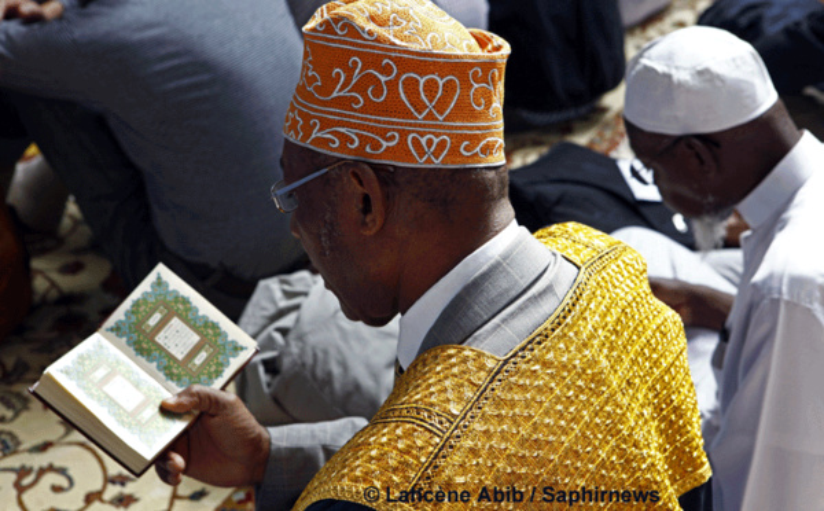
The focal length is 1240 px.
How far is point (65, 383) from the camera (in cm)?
119.6
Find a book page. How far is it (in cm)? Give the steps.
Location: (177, 334)
Edge pixels: (121, 305), (241, 366)
Size in the image = sqrt((241 - 121)^2 + (366 - 305)^2) = 135 px
Real size ≈ 14.1 cm
Distance = focal length * real size / size in the image = 1240 * 14.1 / 135 = 129.5 cm
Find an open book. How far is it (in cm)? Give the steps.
Location: (144, 368)
Edge pixels: (76, 426), (219, 311)
Size in the image = sqrt((219 - 76)^2 + (426 - 311)^2) = 184 px
Real size ≈ 18.9 cm
Distance = focal length * real size / size in the image = 1240 * 18.9 / 184 = 127.4 cm
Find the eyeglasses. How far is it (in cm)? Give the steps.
Location: (289, 192)
Edge pixels: (275, 203), (346, 160)
Size in the image = sqrt((346 - 275)^2 + (203 - 160)^2) = 83 px
Real size ≈ 7.5 cm
Distance = focal length * real size / size in the image = 1240 * 7.5 / 83 = 112.0 cm
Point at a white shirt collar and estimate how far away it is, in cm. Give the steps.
Location: (445, 294)
Edge pixels: (398, 361), (514, 220)
Size in the image = sqrt((514 - 398)^2 + (361 - 220)^2) = 183 px
Real size ≈ 15.7 cm
Distance = focal length * real size / size in the image = 1240 * 15.7 / 183 = 106.4 cm
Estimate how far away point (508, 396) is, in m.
0.992
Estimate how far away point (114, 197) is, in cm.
184.4
